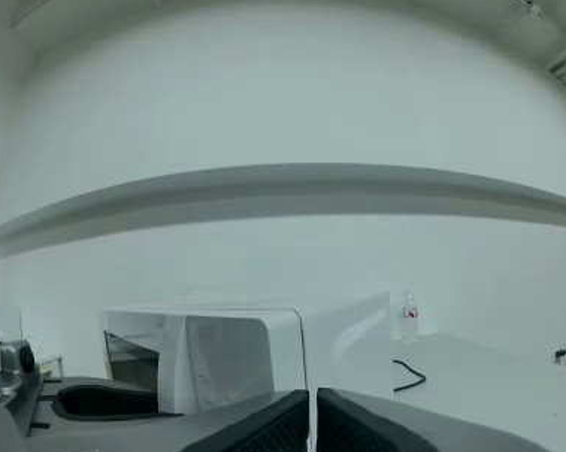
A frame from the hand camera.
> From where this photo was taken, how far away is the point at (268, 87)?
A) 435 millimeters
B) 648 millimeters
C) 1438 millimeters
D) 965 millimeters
D
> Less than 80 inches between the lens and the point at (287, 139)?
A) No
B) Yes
B
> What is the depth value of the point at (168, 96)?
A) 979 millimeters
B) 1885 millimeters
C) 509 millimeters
A
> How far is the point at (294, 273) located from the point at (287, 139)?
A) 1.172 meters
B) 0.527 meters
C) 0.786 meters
B
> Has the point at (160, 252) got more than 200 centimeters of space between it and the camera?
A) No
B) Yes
A
